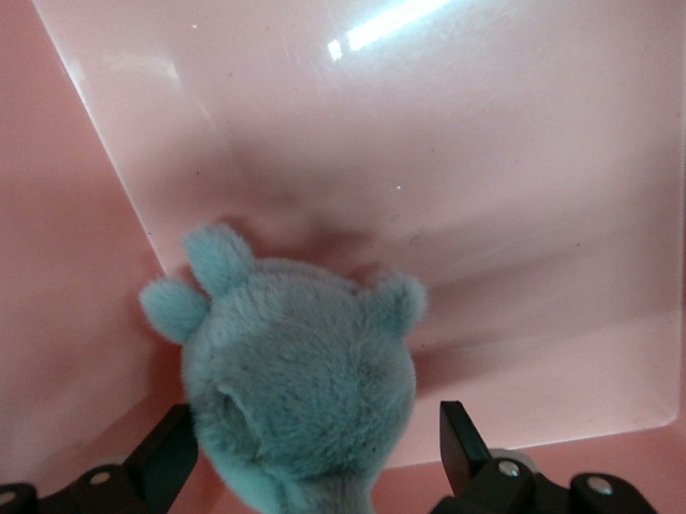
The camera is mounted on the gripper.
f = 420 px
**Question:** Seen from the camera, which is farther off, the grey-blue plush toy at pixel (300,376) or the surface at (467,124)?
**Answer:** The surface at (467,124), I'd say.

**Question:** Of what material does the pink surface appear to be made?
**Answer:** Smooth, glossy plastic.

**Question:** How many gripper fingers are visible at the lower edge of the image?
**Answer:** Two gripper fingers.

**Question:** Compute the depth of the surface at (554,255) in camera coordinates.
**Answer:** 0.175 meters, roughly.

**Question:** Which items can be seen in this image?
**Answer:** A fuzzy blue-grey plush toy, a pink bin and the black fingers of a gripper are in view.

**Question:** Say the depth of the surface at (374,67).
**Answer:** Its depth is about 0.151 meters.

